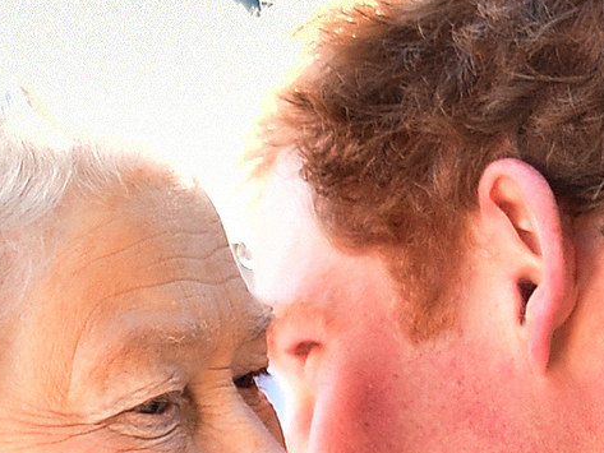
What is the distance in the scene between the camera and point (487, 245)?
13.4 ft

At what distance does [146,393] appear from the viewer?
3527 mm

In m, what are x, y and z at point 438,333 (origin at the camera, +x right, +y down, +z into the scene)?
(0.16, 0.12, 4.17)

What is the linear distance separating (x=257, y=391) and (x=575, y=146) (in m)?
0.46

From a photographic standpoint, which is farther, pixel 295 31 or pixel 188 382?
pixel 295 31

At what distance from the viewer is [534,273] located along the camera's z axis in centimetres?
400

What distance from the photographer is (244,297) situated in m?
3.75

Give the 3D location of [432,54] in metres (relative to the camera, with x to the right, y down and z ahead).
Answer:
(0.15, -0.20, 4.20)

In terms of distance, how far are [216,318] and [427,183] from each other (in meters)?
0.57

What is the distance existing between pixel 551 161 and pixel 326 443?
0.47 metres

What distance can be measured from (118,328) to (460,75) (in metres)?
0.78

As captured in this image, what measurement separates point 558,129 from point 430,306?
29 centimetres

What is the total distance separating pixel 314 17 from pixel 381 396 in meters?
0.52

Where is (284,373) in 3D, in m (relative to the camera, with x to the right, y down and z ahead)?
(-0.02, 0.18, 4.45)

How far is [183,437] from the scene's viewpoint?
360 cm

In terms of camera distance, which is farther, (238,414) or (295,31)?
(295,31)

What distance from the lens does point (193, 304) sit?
11.8 ft

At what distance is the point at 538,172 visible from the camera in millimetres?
4026

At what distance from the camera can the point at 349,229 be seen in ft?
14.1

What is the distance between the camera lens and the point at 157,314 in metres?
3.54
